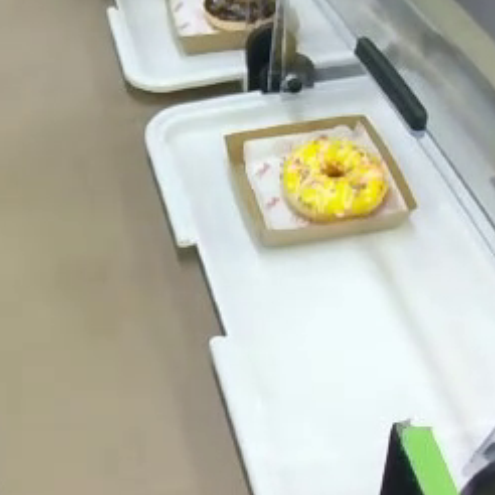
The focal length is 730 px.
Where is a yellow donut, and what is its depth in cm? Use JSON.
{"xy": [333, 182], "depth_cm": 62.2}
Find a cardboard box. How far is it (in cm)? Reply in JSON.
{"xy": [385, 220], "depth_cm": 60.4}
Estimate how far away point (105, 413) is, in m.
0.526
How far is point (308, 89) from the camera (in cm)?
73.0
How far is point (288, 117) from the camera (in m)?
0.709
